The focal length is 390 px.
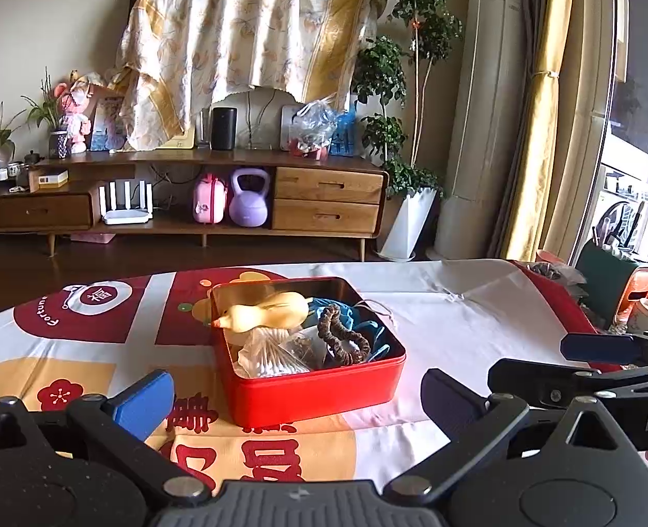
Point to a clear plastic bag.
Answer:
(268, 357)

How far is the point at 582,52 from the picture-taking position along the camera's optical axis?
4.256 feet

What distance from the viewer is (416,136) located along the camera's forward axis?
1803 millimetres

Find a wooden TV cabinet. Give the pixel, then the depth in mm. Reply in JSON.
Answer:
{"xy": [328, 184], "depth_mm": 1689}

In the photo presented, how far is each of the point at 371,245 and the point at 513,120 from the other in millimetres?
982

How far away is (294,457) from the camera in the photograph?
311mm

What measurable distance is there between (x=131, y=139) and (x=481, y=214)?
1.73m

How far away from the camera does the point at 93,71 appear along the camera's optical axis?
147.0 cm

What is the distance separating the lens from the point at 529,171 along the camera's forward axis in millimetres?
1558

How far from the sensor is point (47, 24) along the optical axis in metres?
1.29

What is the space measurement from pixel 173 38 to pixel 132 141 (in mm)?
529

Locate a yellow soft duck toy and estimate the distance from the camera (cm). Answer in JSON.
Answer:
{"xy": [266, 316], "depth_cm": 39.4}

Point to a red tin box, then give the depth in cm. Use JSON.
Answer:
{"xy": [312, 393], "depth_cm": 34.4}

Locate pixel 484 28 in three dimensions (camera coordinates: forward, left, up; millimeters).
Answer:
(1491, -788, 1125)

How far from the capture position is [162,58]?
1.47 meters

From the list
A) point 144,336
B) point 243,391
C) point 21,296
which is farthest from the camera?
point 21,296

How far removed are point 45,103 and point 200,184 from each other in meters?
0.94

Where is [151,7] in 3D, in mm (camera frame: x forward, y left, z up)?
(1333, 746, 1166)

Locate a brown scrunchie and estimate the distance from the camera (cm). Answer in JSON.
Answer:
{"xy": [346, 336], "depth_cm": 40.1}

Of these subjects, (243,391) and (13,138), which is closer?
(243,391)

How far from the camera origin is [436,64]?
169.8 cm

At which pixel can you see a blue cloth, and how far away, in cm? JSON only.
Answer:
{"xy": [372, 331], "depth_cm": 42.1}

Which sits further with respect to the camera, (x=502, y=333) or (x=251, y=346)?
(x=502, y=333)
